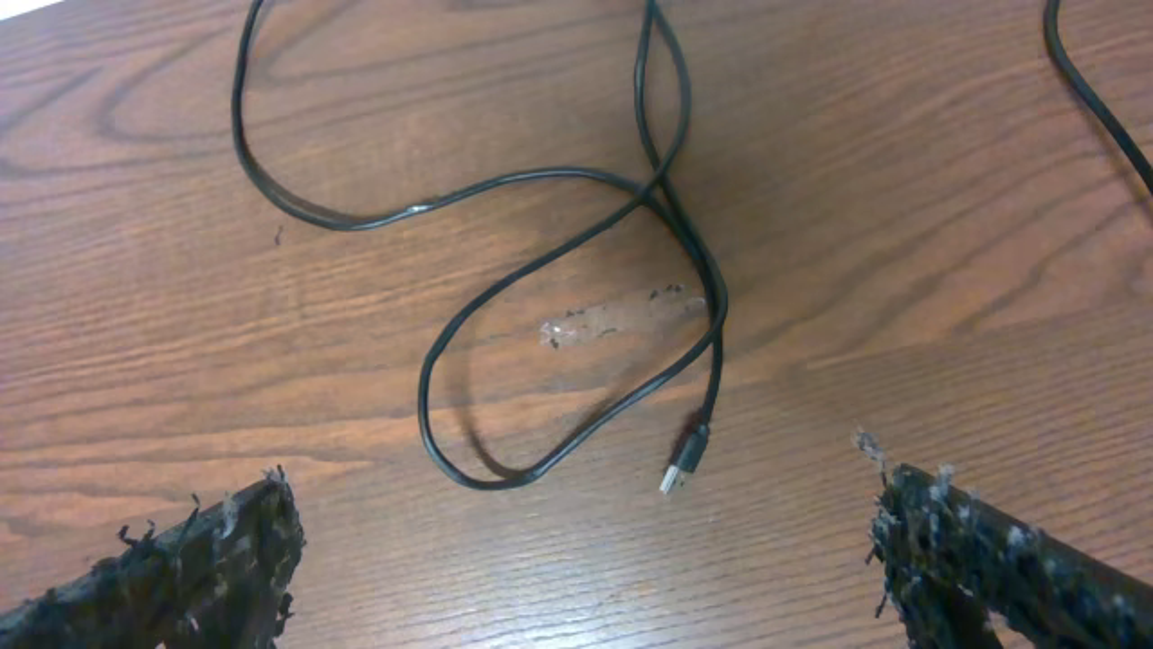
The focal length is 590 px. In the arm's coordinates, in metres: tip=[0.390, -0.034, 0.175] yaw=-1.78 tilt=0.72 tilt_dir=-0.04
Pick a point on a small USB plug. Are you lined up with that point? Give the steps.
Small USB plug: at (690, 449)
Where the gripper would land, going straight down: (631, 506)
Error right in the picture ≈ 0.029 m
Error up in the picture ≈ 0.024 m
Picture right, in the arm's axes = (cos(yaw), sin(yaw)) = (cos(-1.78), sin(-1.78)) = (-0.208, -0.978)
Picture up, in the arm's axes = (-sin(yaw), cos(yaw)) = (0.978, -0.208)
Move = error right × picture right + error up × picture up = 0.029 × (-0.208, -0.978) + 0.024 × (0.978, -0.208) = (0.017, -0.033) m
Target = tip + move = (0.390, -0.034) + (0.017, -0.033) = (0.407, -0.067) m
Length of the move = √(0.017² + (-0.033)²) = 0.037 m
Lined up (within 0.02 m)? 0.037 ≥ 0.02, so no
